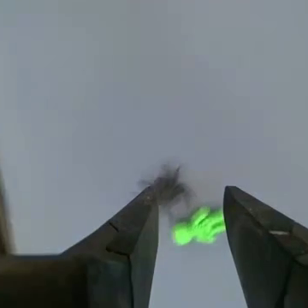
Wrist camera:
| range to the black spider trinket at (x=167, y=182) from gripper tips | 6.1 centimeters |
